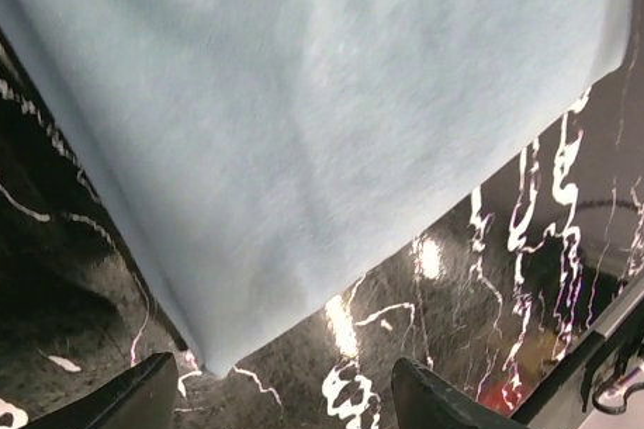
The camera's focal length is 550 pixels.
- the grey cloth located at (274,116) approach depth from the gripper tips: 41 mm
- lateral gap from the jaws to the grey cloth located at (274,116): 2 mm to the left
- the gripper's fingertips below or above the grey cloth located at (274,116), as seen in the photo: below
